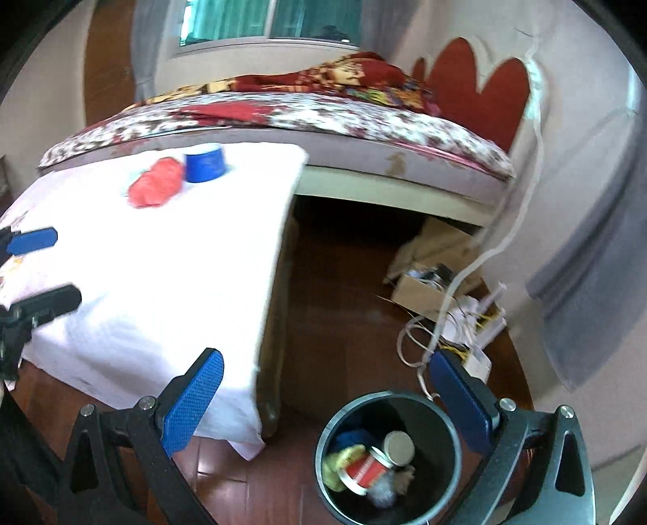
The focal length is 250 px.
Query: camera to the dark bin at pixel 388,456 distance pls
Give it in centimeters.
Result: about 37 centimeters
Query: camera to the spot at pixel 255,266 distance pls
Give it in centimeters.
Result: about 23 centimeters
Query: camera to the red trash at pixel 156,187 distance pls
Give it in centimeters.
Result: about 28 centimeters
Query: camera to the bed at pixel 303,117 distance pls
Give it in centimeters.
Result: about 54 centimeters
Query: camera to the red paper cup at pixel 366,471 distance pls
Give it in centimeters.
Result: about 33 centimeters
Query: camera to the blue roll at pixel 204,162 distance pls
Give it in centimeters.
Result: about 34 centimeters
